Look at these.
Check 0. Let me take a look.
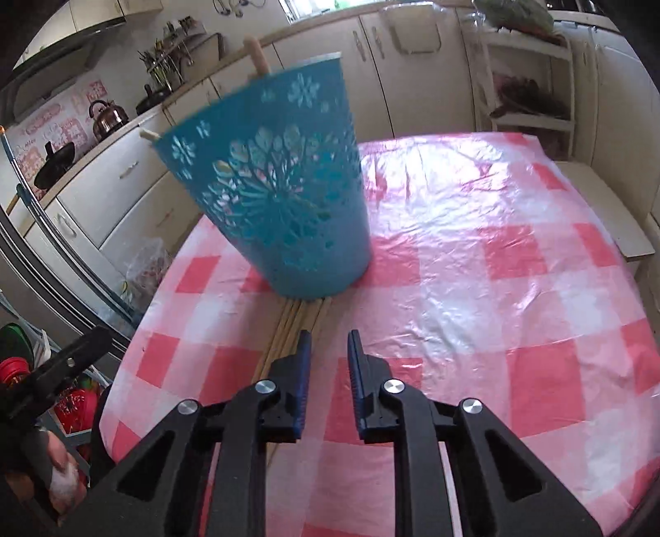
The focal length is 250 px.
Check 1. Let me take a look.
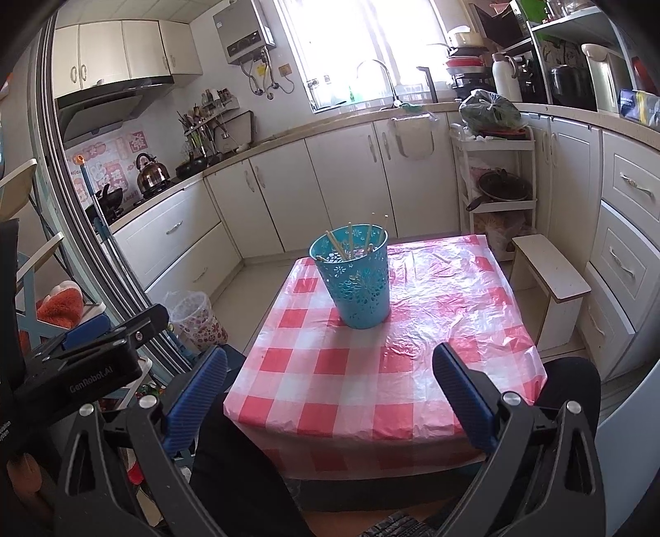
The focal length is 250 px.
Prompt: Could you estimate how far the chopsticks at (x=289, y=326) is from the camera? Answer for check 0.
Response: I'd estimate 19.3 centimeters.

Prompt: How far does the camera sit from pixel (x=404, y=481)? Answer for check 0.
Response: 4.3 centimeters or so.

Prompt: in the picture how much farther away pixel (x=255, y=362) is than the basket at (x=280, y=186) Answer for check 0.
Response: 5.7 centimeters, approximately.

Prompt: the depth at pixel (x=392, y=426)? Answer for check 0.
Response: Depth: 6.6 centimeters.

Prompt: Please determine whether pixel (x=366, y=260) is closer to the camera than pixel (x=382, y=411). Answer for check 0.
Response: No

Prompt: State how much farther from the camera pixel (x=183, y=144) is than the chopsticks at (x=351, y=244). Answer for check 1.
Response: That's about 127.9 centimeters.

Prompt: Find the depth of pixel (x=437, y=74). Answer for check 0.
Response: Around 67.7 centimeters.

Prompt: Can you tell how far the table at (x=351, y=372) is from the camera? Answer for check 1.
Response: Close to 39.3 centimeters.

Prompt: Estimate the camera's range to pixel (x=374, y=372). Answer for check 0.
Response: Close to 9.1 centimeters.

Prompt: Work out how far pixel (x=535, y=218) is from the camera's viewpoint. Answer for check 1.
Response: That's 89.2 centimeters.

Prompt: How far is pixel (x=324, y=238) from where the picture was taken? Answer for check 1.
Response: That's 47.1 centimeters.

